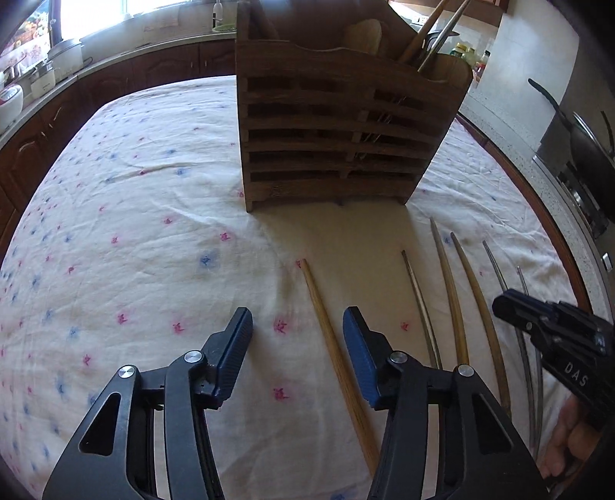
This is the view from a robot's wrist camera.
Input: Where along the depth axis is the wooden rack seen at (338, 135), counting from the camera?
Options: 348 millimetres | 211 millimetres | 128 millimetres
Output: 128 millimetres
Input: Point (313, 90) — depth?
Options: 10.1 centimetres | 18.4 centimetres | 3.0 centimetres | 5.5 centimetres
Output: 10.1 centimetres
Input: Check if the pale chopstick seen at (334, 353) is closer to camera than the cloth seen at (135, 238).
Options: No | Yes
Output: Yes
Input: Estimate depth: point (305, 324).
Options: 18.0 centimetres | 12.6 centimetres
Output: 12.6 centimetres
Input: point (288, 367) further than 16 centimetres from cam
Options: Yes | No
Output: No
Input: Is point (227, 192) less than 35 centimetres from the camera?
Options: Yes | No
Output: Yes
